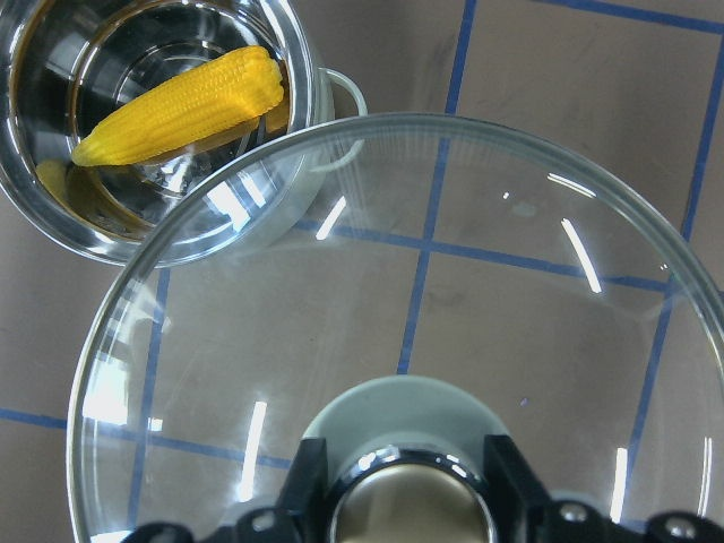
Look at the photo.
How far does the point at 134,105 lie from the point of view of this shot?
around 39.8cm
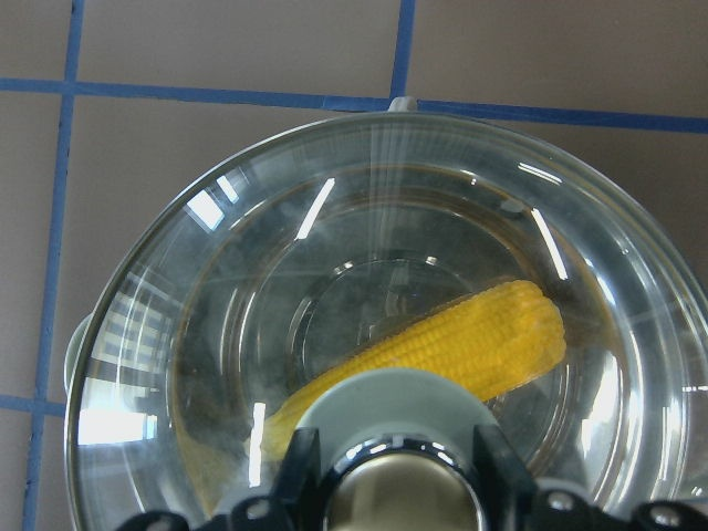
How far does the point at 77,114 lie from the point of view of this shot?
around 37.6cm
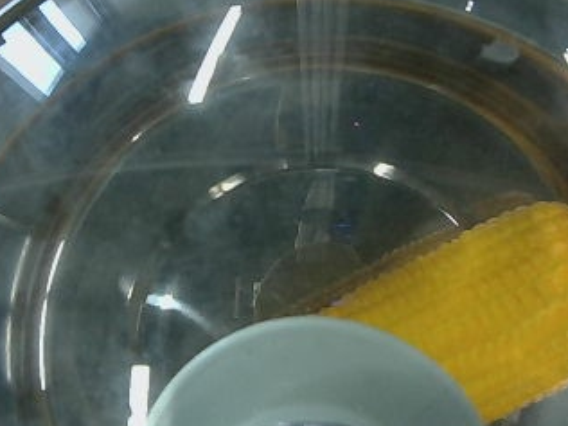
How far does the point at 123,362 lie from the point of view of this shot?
around 29.0cm
